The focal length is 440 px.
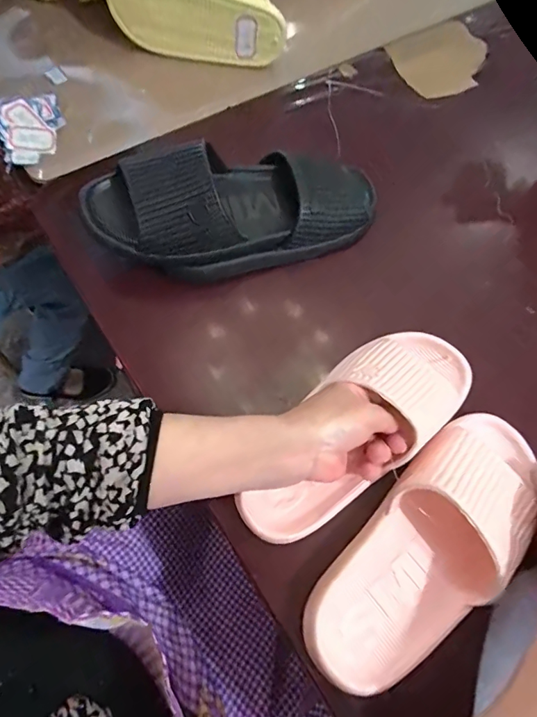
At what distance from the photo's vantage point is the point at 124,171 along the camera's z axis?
422 millimetres

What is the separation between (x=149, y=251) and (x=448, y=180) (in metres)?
0.421

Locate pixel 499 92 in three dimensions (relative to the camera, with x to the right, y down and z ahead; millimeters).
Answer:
(344, -400, 671)

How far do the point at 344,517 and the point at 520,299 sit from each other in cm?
37.3

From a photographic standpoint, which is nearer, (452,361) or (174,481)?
(174,481)

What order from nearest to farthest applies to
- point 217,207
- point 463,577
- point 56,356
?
point 463,577
point 217,207
point 56,356

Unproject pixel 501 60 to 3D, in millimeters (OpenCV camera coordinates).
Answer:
(368, -474, 709)

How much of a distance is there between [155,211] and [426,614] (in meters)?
0.416

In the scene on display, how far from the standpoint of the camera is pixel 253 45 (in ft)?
2.009

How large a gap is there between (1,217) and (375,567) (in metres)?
0.878

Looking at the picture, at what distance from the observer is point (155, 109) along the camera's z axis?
577 millimetres

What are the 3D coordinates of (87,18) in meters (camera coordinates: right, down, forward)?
(-0.287, -0.538, 0.651)

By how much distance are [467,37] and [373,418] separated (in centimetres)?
72.9

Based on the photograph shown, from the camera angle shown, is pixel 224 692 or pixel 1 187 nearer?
pixel 224 692

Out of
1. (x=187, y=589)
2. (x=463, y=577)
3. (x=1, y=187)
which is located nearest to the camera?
(x=463, y=577)

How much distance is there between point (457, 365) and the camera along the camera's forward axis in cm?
45.0

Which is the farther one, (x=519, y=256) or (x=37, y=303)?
(x=37, y=303)

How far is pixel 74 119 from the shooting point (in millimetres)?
561

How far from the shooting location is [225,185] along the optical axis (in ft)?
1.517

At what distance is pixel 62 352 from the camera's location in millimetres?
1018

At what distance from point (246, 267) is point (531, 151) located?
1.490 feet

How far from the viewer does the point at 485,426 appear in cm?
43.5

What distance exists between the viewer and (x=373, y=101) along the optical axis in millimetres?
628
